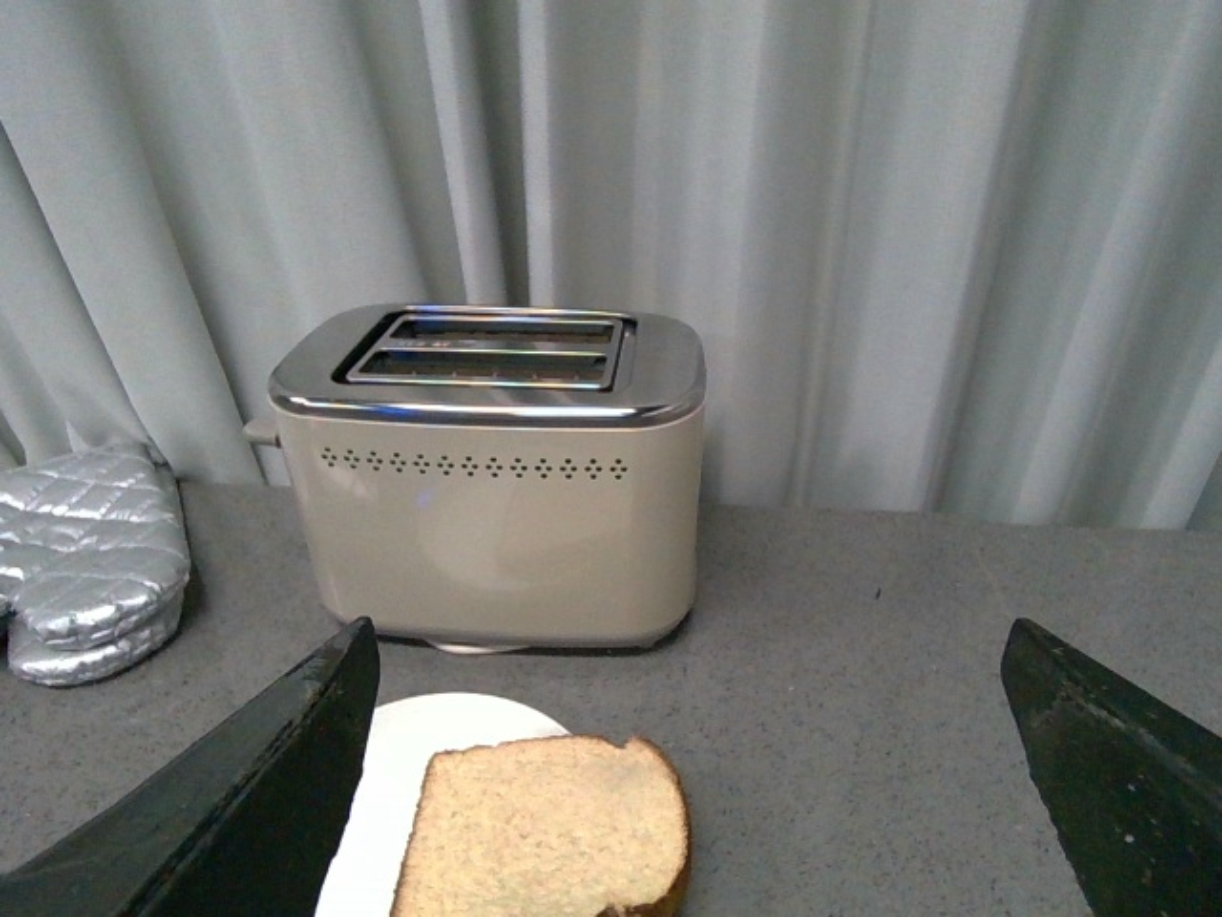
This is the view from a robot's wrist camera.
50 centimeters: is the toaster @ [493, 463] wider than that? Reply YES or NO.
NO.
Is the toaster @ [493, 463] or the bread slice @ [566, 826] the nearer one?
bread slice
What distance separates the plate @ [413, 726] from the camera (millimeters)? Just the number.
433
